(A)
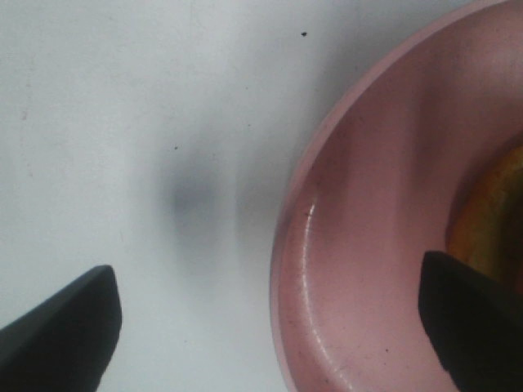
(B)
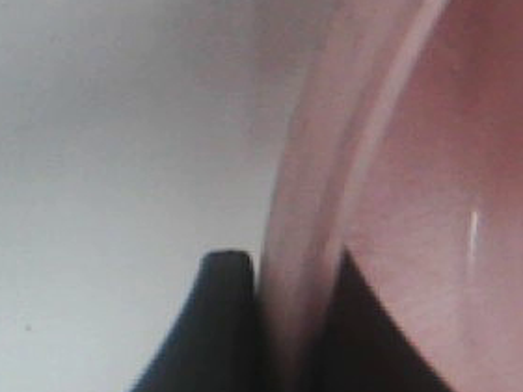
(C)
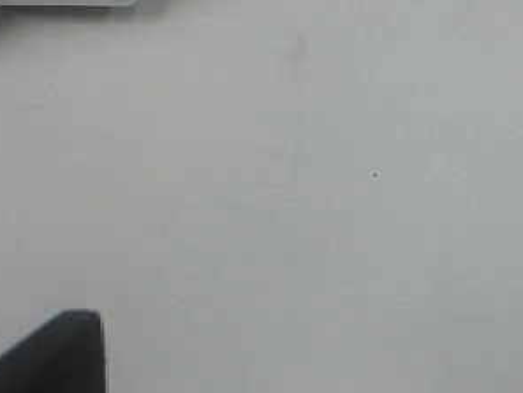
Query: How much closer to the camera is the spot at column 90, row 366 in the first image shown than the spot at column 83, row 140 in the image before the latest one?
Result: 45 mm
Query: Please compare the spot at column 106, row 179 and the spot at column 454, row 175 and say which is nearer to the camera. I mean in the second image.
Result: the spot at column 454, row 175
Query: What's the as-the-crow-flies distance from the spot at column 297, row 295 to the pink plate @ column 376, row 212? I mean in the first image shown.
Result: 46 mm
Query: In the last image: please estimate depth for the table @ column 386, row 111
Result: 465 mm
